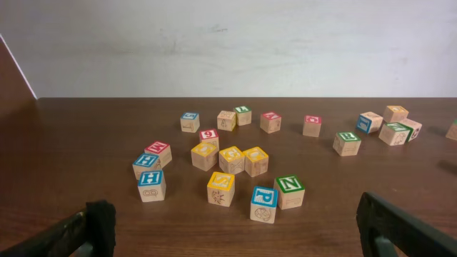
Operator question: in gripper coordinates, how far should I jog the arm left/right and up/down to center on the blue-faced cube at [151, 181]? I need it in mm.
left by 102 mm, down by 125 mm
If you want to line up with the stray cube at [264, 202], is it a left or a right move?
right
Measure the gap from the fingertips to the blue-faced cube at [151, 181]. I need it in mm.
about 237 mm
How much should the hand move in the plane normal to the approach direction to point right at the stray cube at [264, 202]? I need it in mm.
right by 43 mm, down by 128 mm
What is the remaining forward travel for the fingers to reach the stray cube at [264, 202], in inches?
about 5.5 in
